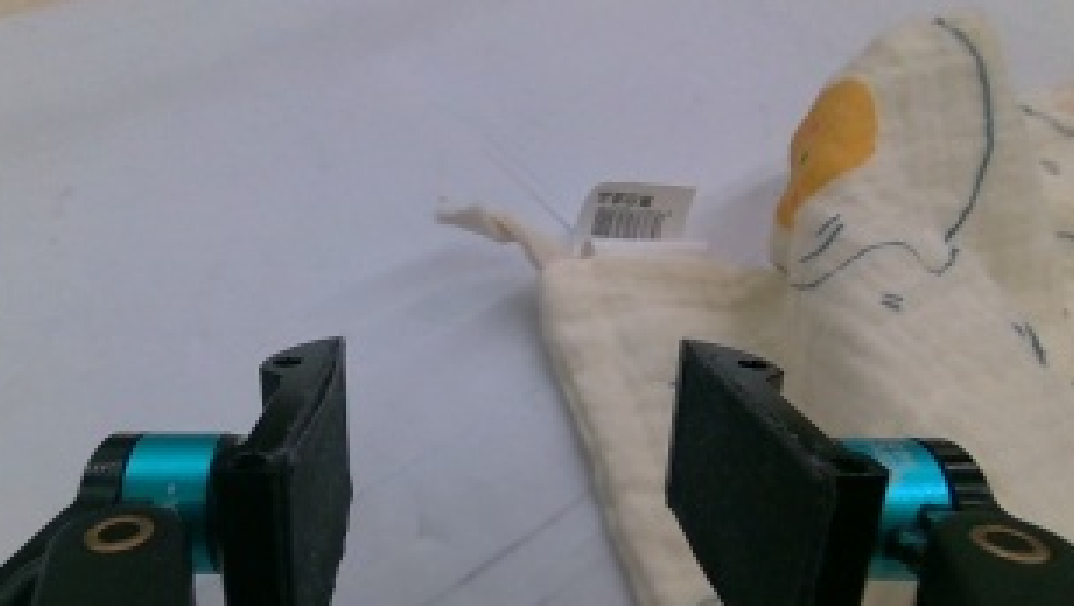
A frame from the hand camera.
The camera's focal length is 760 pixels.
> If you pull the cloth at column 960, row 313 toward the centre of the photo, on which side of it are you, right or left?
Left
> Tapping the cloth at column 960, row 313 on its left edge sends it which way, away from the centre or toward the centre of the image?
Away from the centre
